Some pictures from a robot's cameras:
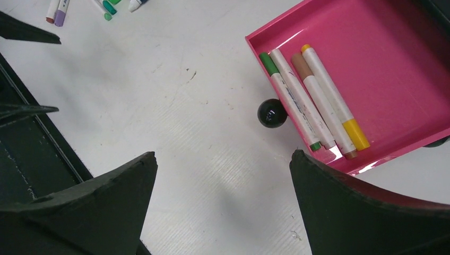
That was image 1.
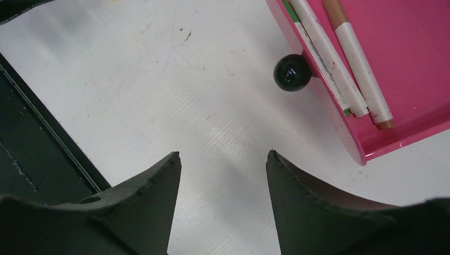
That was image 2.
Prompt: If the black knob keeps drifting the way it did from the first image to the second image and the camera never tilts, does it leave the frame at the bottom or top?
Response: Top

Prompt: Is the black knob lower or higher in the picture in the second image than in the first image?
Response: Higher

